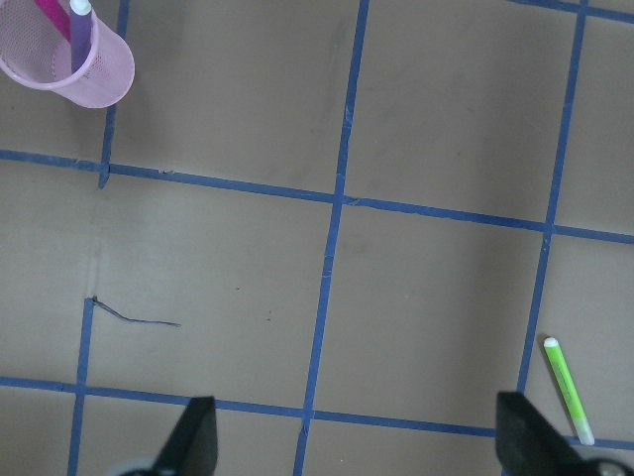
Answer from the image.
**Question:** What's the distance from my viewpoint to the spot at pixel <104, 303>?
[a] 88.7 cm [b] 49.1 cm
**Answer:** b

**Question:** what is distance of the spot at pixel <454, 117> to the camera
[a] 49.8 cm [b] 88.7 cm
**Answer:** a

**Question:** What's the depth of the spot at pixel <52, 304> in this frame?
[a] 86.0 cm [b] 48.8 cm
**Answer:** b

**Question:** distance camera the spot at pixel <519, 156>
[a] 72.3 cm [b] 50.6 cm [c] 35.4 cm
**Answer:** b

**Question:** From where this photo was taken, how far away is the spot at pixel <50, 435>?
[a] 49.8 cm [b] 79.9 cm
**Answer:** a

